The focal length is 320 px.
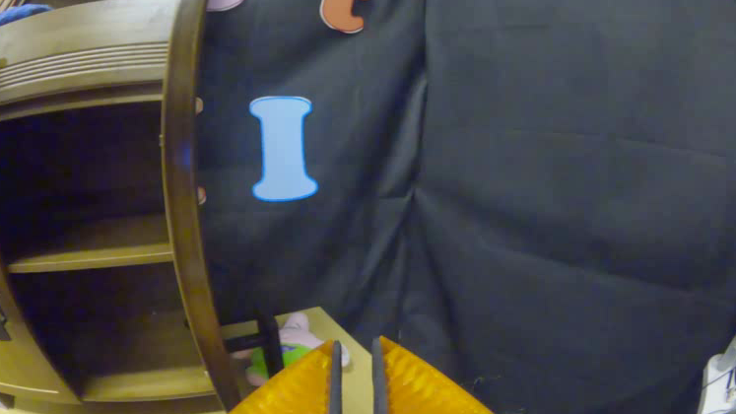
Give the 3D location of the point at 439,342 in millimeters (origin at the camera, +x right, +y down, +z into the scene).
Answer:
(232, 482, 894)

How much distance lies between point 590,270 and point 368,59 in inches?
33.80

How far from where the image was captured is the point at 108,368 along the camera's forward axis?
0.33 meters

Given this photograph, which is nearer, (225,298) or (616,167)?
(616,167)

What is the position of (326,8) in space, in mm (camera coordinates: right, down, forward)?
(-112, -669, 758)

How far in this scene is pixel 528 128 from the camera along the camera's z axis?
67.1cm

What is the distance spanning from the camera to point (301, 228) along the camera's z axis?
76.4 cm

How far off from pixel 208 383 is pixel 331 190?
57.7 cm

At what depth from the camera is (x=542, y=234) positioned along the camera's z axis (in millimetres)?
630

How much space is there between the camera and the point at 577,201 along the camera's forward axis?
1.862ft

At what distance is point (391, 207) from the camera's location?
924mm

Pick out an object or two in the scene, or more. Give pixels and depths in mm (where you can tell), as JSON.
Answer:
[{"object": "cabinet", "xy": [42, 56]}, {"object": "small plush toy", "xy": [289, 342], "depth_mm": 492}]

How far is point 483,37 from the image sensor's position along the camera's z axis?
0.77 meters

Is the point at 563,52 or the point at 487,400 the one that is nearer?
the point at 563,52

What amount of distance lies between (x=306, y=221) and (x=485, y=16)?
0.88m

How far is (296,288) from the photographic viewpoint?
77.2 cm

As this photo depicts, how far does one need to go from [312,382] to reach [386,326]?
0.93m

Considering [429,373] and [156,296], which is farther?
[156,296]
